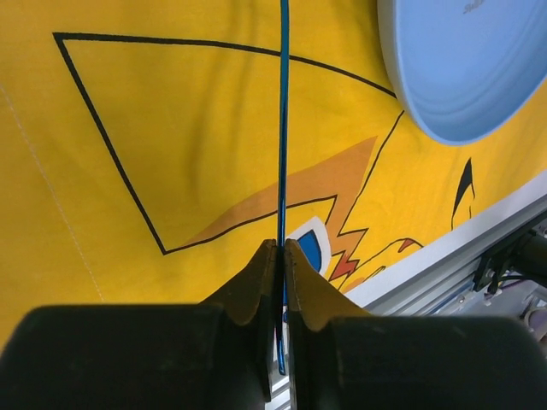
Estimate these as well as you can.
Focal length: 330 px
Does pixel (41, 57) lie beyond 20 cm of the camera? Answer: No.
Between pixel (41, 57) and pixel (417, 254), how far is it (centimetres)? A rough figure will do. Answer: 31 cm.
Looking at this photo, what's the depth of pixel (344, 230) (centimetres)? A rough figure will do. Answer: 23 cm.
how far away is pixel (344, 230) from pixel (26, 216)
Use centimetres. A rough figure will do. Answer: 17 cm.
